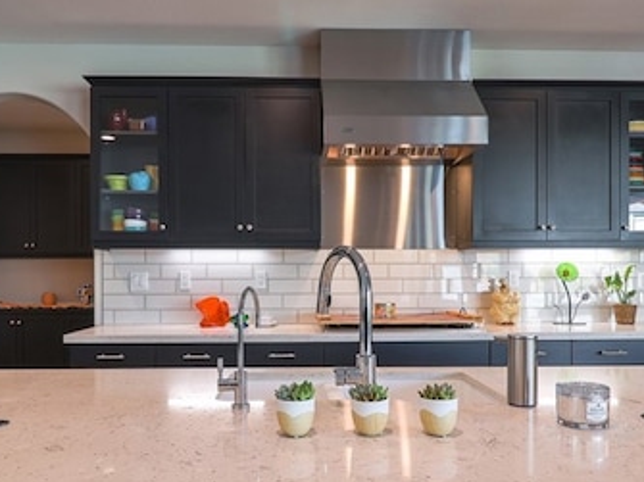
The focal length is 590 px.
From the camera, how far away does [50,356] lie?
16.7 ft

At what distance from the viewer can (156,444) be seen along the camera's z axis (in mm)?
1057

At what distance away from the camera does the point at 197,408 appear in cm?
136

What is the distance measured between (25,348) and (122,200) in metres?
2.36

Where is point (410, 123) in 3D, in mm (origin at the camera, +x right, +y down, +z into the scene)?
(473, -622, 3228)

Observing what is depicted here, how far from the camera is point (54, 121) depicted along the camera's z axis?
18.2 ft

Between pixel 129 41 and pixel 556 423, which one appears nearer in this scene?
pixel 556 423

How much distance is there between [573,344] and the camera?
3292 mm

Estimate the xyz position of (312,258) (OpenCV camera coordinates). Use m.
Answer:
(-0.07, 0.12, 3.78)

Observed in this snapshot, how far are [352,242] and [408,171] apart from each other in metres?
0.59

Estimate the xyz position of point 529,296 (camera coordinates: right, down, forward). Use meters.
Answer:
(1.36, 0.38, 3.87)

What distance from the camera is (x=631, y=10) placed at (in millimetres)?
3315

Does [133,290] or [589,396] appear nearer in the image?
[589,396]

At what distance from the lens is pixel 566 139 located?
12.0 ft

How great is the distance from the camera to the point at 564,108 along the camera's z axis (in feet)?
12.0

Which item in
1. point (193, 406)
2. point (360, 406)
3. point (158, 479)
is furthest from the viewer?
point (193, 406)

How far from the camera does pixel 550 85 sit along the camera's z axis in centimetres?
366

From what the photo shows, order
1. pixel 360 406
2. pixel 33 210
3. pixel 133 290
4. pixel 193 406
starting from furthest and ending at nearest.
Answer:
1. pixel 33 210
2. pixel 133 290
3. pixel 193 406
4. pixel 360 406

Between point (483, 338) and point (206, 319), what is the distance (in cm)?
162

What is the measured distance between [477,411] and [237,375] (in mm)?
567

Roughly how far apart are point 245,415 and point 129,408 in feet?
0.96

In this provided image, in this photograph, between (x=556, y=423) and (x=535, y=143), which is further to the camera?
(x=535, y=143)

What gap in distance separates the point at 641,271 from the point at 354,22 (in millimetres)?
2475
